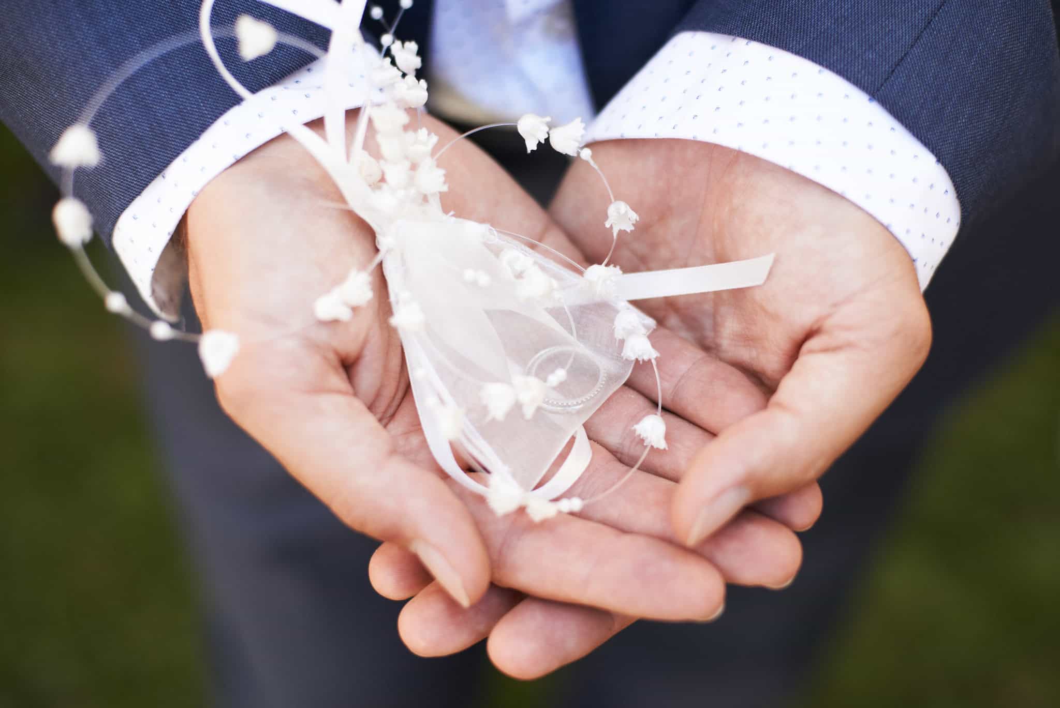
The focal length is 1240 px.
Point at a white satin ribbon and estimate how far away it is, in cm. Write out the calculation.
Location: (693, 279)
Opposite edges: (617, 290), (771, 264)
Apparent size = √((771 − 617)² + (290 − 264)²) = 156 px
Real size ≈ 4.4 cm
Distance = focal length × real size / apparent size = 1240 × 4.4 / 156 = 35.0 cm
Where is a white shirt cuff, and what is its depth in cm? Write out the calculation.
Location: (793, 131)
Opposite edges: (644, 67), (958, 207)
Apparent size = √((958 − 644)² + (207 − 67)²) = 344 px
Real size ≈ 9.4 cm
Distance = focal length × real size / apparent size = 1240 × 9.4 / 344 = 33.9 cm
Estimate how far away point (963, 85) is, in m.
0.33
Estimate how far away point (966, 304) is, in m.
0.43
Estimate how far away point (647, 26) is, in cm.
38.5
